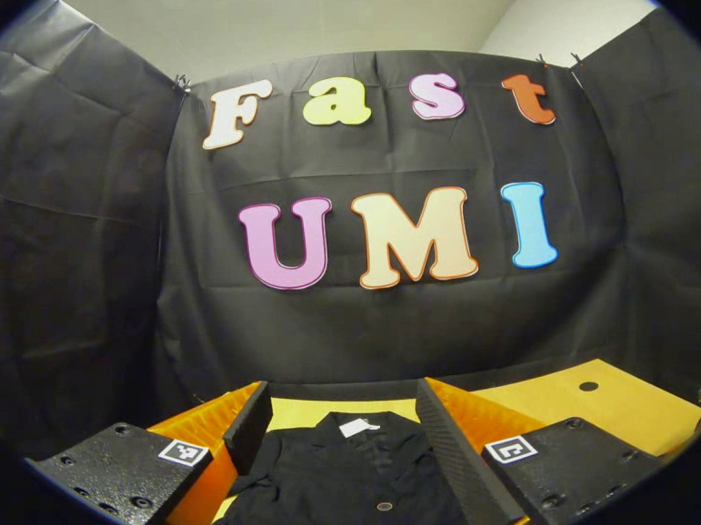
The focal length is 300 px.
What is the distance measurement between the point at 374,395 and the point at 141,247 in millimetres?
925

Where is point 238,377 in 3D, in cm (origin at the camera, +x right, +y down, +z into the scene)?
(-38.6, 46.4, 88.6)

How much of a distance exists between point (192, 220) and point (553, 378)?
125.2 cm

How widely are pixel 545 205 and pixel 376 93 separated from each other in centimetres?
67.1

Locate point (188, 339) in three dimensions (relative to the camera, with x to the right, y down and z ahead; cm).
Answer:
(-58.0, 32.6, 89.4)

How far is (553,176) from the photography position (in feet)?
2.253

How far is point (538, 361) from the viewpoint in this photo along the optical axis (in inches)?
26.69

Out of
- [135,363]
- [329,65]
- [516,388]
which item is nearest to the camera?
[516,388]

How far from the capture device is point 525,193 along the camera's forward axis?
68.9 cm

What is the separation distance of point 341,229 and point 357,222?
0.051 m

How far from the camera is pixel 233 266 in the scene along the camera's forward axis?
2.894ft

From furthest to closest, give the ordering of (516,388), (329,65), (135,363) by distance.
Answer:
(329,65) > (135,363) > (516,388)

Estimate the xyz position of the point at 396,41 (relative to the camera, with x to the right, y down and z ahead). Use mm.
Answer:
(387, -1977, 1616)

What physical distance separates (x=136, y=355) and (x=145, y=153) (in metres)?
0.778

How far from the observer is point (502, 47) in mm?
1193

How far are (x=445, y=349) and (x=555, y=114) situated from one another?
0.957 metres

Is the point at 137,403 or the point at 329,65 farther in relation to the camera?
the point at 329,65

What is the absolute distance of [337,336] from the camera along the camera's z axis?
815 mm

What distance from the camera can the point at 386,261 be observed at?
0.785 metres

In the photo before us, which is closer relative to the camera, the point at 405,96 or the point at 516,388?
the point at 516,388

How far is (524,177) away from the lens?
712mm

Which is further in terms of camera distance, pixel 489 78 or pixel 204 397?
pixel 204 397

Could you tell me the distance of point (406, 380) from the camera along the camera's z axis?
2.595 feet
